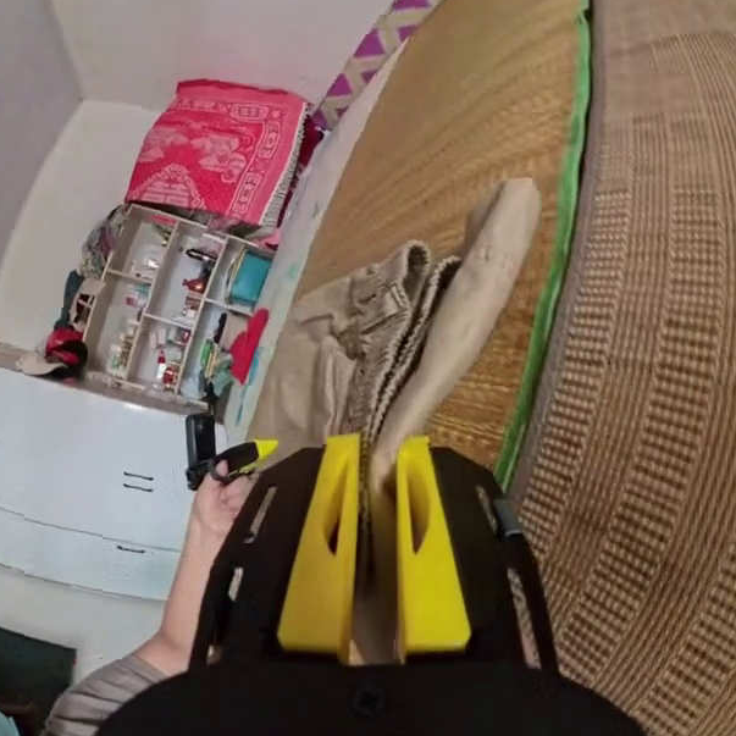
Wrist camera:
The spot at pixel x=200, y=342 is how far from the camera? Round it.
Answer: 3.02 meters
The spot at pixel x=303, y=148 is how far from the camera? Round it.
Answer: 2.59 meters
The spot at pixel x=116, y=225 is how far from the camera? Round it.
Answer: 2.42 meters
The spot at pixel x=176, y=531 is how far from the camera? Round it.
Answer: 2.40 meters
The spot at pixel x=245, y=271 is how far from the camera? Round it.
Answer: 2.98 meters
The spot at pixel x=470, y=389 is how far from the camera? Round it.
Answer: 0.30 meters
